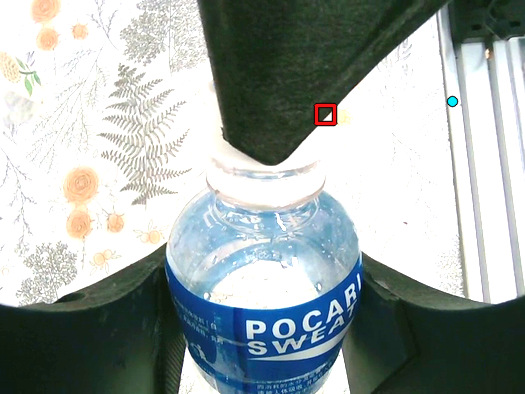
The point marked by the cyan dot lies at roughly 310 mm from the camera.
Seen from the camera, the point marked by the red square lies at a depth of 66 mm.
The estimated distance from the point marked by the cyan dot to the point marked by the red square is 309 mm.
